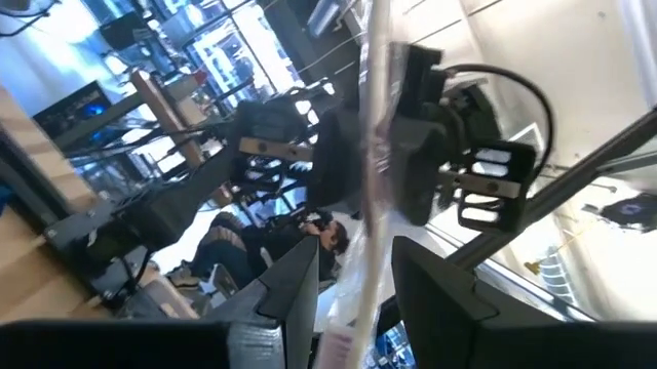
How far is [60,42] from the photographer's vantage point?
296.1 centimetres

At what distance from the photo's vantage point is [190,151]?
5.432 ft

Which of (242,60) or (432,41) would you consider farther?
(242,60)

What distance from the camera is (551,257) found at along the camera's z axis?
124.09 inches

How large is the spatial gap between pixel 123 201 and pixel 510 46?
9.469 feet

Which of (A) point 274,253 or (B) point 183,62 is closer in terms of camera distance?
(A) point 274,253

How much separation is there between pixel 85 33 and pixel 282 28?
2004 millimetres

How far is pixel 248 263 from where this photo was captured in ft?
6.962

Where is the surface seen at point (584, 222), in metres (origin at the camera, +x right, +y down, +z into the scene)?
(2.149, 0.298, 2.783)

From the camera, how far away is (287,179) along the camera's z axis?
220mm

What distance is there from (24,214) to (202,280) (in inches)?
72.72

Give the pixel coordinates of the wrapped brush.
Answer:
[372, 123]

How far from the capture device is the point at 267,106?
214 mm

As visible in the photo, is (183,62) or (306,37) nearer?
(183,62)

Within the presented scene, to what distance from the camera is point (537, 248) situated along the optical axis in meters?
3.180

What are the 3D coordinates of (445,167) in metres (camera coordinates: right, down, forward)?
(0.070, -0.012, 0.203)

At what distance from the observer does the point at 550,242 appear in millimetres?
3150

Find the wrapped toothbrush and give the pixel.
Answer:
(354, 308)

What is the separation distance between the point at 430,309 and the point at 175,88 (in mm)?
1985
